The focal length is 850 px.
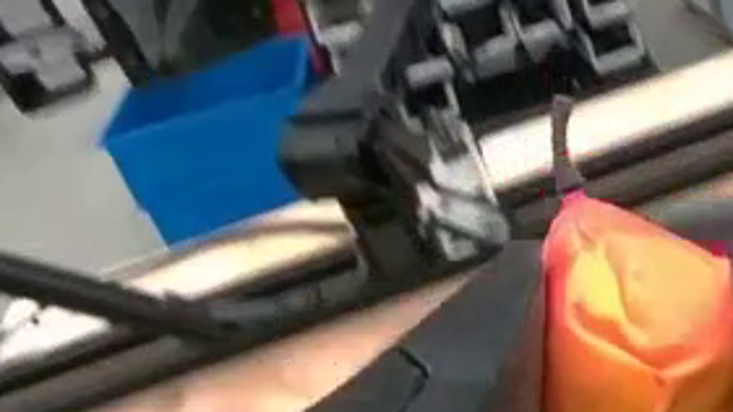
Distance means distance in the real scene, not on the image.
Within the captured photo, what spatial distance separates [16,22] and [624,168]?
438mm

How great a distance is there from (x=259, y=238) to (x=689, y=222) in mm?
552

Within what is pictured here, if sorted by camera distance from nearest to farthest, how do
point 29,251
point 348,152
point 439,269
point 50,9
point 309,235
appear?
1. point 50,9
2. point 348,152
3. point 439,269
4. point 309,235
5. point 29,251

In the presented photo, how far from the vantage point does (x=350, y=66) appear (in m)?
0.63

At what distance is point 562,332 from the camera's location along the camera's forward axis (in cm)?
9.5

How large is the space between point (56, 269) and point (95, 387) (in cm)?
9.9

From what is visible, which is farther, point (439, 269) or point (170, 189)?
point (170, 189)

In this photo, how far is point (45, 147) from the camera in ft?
11.29

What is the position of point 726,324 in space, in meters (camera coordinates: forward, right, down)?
(0.092, 0.041, 0.014)

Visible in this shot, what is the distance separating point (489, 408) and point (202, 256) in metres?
0.74

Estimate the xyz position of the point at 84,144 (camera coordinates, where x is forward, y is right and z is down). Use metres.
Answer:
(3.338, -0.994, -0.235)

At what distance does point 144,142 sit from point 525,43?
40.01 inches

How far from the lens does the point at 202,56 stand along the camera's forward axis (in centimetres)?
37.0

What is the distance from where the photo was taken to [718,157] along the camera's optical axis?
2.030 ft

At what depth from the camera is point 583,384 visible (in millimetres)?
93

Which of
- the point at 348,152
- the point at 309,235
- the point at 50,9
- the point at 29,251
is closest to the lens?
the point at 50,9

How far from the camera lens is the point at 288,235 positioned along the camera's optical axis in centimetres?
76.3

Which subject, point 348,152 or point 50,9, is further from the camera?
point 348,152

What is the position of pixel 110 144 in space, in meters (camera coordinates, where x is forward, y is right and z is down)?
(2.352, -0.638, -0.166)

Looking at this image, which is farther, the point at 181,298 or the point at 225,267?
the point at 225,267

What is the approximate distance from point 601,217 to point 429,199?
0.54 m

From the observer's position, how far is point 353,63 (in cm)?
62.9

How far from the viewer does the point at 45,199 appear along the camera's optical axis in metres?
3.06
